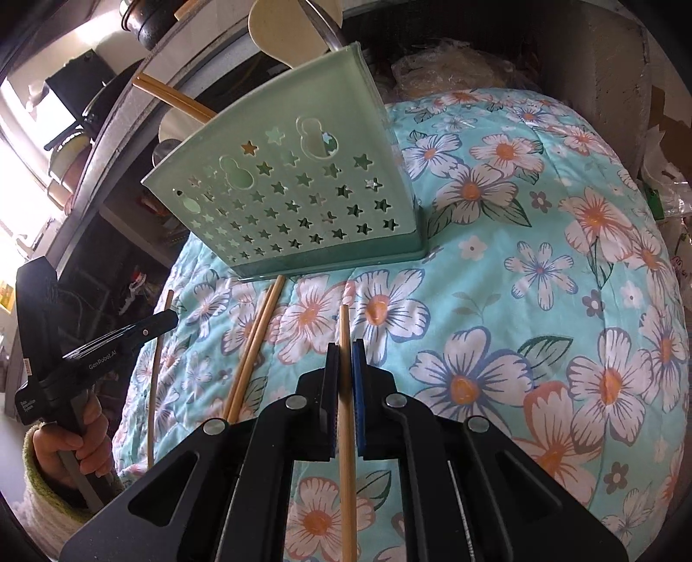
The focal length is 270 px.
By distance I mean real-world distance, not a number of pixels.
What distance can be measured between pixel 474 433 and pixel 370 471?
8.9 cm

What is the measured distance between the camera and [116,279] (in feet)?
3.53

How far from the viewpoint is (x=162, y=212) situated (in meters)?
0.85

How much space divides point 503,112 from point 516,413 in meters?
0.30

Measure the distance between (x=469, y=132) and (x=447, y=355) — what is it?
222 mm

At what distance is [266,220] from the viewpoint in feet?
0.59

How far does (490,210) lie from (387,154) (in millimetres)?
88

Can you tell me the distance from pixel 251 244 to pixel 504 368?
0.652ft

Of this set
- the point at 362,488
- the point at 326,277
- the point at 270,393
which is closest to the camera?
the point at 362,488

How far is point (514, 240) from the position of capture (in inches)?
5.62

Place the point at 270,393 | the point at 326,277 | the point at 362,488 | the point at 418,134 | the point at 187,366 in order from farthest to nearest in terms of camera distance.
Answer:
1. the point at 418,134
2. the point at 187,366
3. the point at 326,277
4. the point at 270,393
5. the point at 362,488

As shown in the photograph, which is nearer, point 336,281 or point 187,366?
point 336,281

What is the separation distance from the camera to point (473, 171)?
0.19m

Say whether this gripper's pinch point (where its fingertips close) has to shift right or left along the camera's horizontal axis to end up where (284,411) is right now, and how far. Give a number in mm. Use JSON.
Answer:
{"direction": "left", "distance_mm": 19}

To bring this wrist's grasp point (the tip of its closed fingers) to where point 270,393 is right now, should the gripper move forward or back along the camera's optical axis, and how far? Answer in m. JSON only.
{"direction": "forward", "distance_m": 0.045}

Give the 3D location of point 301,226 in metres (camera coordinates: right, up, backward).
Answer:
(-0.029, 0.041, -0.182)

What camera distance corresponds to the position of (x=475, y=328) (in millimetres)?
133

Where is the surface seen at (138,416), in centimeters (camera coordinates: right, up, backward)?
(-24.5, -15.7, -21.9)

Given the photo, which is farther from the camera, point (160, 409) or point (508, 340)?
point (160, 409)

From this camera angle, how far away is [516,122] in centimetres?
19.7

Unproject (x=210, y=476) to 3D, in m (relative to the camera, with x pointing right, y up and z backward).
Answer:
(-0.033, -0.048, -0.048)

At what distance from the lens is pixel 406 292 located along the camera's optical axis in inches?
6.40

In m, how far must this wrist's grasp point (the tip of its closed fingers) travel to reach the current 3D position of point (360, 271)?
0.08

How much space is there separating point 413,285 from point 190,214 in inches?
7.00

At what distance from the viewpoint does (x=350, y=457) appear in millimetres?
97

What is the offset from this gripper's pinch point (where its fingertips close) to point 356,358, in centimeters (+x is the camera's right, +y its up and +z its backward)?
(0.4, 0.7, 2.5)

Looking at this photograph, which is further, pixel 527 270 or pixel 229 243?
pixel 229 243
